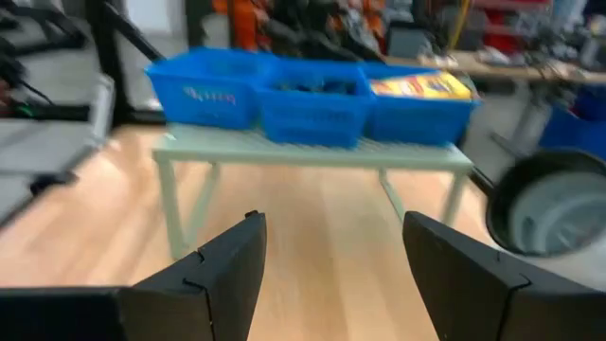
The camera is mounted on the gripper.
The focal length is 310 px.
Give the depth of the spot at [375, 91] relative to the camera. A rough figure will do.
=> 34 cm or so.
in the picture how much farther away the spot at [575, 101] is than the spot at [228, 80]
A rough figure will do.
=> The gap is 219 cm.
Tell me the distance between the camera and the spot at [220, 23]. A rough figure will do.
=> It's about 234 cm away.
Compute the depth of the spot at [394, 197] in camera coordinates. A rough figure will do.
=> It's 51 cm away.
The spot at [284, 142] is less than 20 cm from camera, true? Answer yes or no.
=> No.
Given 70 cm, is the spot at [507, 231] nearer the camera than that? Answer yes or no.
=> Yes.
